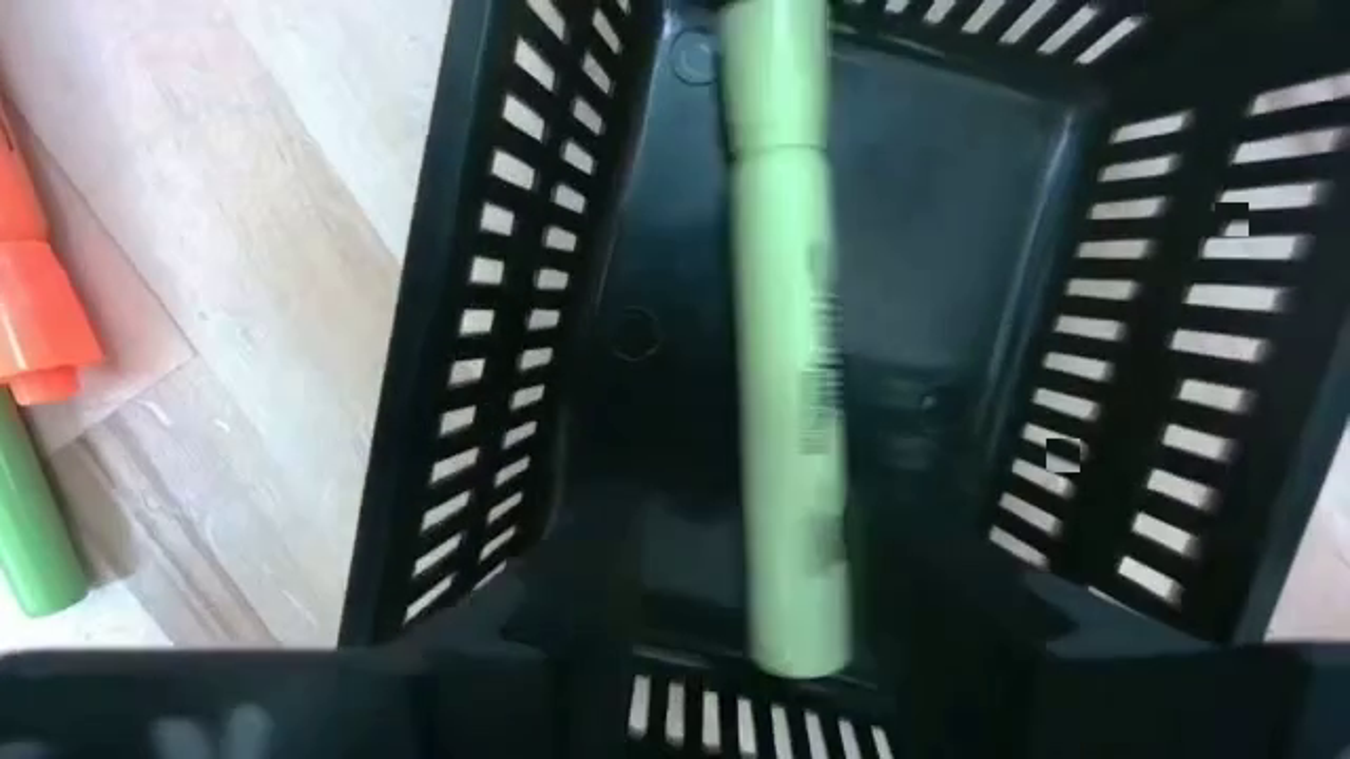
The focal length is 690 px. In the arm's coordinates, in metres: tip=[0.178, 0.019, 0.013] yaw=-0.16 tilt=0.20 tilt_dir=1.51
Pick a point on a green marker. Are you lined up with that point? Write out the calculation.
Green marker: at (785, 359)
Going straight down, the gripper lands at: (737, 465)
Offset right in the image: about 0.008 m
Offset up in the image: about 0.021 m
Image right, in the arm's axes = (cos(yaw), sin(yaw)) = (cos(-0.16), sin(-0.16)) = (0.987, -0.159)
Image up, in the arm's axes = (-sin(yaw), cos(yaw)) = (0.159, 0.987)
Move = offset right * image right + offset up * image up = 0.008 * (0.987, -0.159) + 0.021 * (0.159, 0.987) = (0.011, 0.019) m
Goal = tip + move = (0.178, 0.019) + (0.011, 0.019) = (0.189, 0.038) m
Distance to move = sqrt(0.011^2 + 0.019^2) = 0.022 m
Lined up (within 0.02 m)? 0.022 >= 0.02, so no
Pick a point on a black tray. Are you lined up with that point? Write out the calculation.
Black tray: at (1182, 424)
Going straight down, the gripper lands at: (737, 465)
Offset right in the image: about 0.064 m
Offset up in the image: about 0.014 m
Image right, in the arm's axes = (cos(yaw), sin(yaw)) = (cos(-0.16), sin(-0.16)) = (0.987, -0.159)
Image up, in the arm's axes = (-sin(yaw), cos(yaw)) = (0.159, 0.987)
Move = offset right * image right + offset up * image up = 0.064 * (0.987, -0.159) + 0.014 * (0.159, 0.987) = (0.065, 0.004) m
Goal = tip + move = (0.178, 0.019) + (0.065, 0.004) = (0.243, 0.023) m
Distance to move = sqrt(0.065^2 + 0.004^2) = 0.065 m
Lined up (within 0.02 m)? 0.065 >= 0.02, so no
